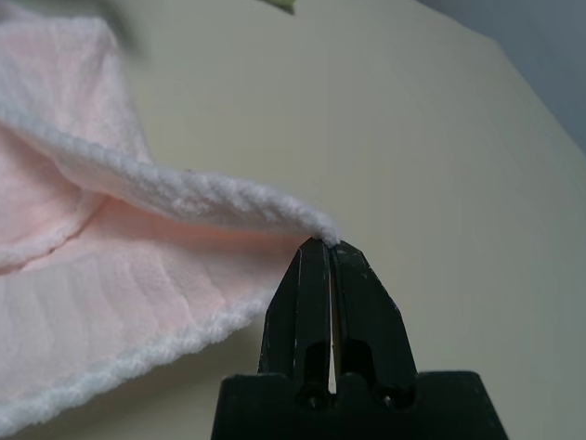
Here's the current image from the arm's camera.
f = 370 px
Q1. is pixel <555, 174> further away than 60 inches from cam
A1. no

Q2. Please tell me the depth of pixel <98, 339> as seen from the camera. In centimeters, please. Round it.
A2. 16 centimeters

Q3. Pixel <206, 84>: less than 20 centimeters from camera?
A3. no

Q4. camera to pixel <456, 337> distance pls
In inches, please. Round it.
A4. 12 inches

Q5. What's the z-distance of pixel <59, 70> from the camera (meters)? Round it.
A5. 0.21 meters

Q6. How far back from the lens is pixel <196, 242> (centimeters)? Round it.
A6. 17 centimeters

